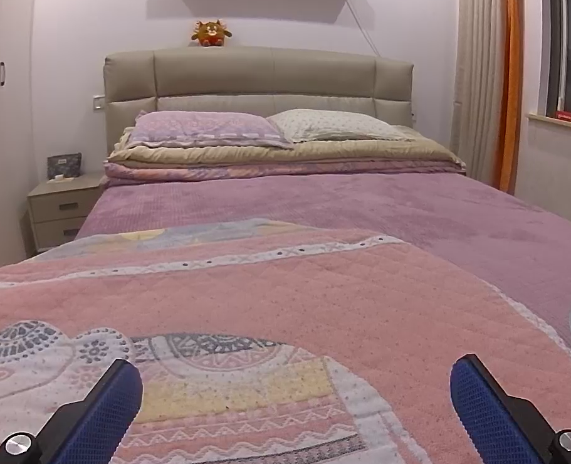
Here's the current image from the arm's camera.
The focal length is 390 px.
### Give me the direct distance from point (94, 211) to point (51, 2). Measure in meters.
1.664 m

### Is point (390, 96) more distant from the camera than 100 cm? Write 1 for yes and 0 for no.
1

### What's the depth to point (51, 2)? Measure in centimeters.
173.6 cm

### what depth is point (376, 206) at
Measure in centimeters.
125.0 cm

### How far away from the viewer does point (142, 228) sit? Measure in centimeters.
101.5 cm

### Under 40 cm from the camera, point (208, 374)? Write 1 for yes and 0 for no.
1

